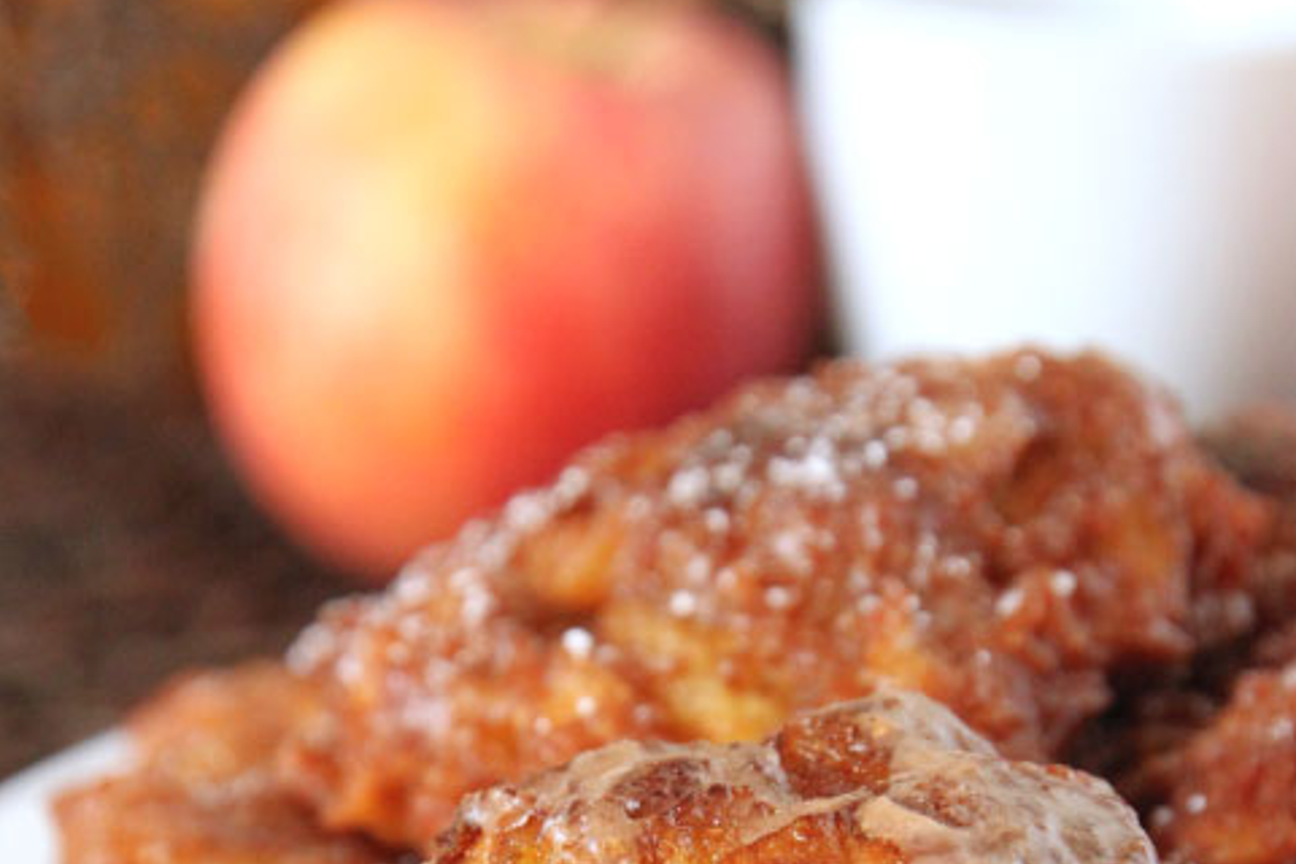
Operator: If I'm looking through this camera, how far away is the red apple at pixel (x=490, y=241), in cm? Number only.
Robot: 45.3
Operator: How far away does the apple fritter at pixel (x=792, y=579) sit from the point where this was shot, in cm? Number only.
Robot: 30.0
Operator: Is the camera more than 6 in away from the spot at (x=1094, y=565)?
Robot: yes
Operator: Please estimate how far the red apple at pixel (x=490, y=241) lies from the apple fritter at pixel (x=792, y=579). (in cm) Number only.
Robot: 16.4
